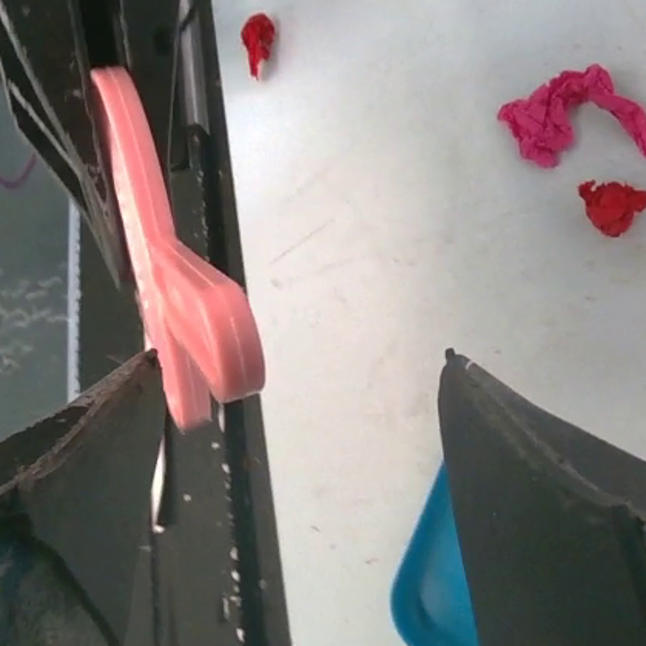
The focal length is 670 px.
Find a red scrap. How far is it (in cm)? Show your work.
Position in the image: (617, 201)
Endpoints: (587, 181), (632, 218)
Span in the image = sqrt((632 - 587)^2 + (218 - 181)^2) = 58 px
Real span: about 3.5 cm
Depth = focal length * real span / span in the image = 670 * 3.5 / 58 = 40.4 cm
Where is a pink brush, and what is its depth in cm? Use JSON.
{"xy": [199, 324], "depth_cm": 12.1}
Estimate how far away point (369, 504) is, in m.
0.40
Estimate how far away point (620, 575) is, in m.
0.06
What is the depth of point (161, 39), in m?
0.21
